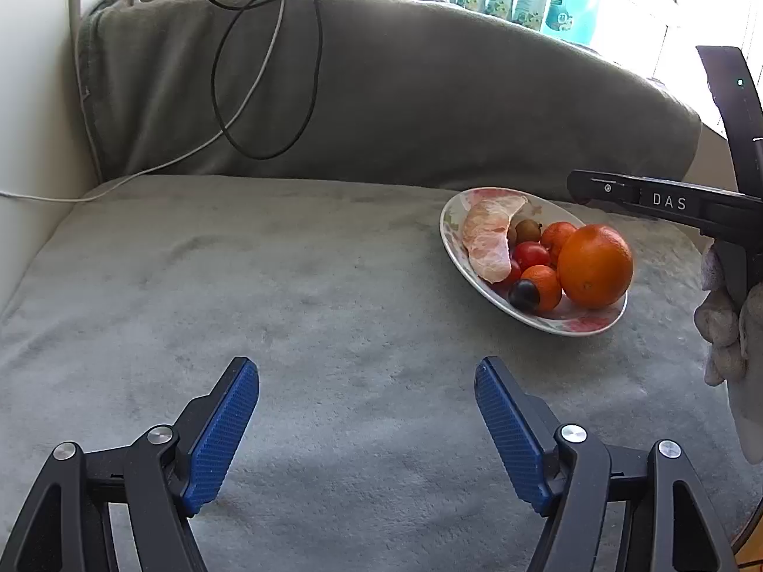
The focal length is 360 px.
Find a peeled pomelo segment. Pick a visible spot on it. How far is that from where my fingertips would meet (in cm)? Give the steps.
Where the fingertips would meet: pixel (366, 361), depth ≈ 13.1 cm
Peeled pomelo segment: pixel (488, 238), depth ≈ 26.7 cm
Forward = object depth − fingertip depth = 26.7 − 13.1 = 13.6 cm
Right of the fingertips ≈ 9.4 cm
Down from the fingertips ≈ -5.7 cm
Distance = √(forward² + right² + down²) = √(13.6² + 9.4² + (-5.7)²) = 17.5 cm
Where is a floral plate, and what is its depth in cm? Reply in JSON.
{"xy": [597, 325], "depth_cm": 22.4}
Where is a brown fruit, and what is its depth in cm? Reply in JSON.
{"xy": [527, 230], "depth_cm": 30.2}
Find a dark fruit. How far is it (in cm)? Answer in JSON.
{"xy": [523, 295], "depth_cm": 23.0}
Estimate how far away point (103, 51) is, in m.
0.24
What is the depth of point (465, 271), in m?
0.25
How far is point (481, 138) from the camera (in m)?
0.37
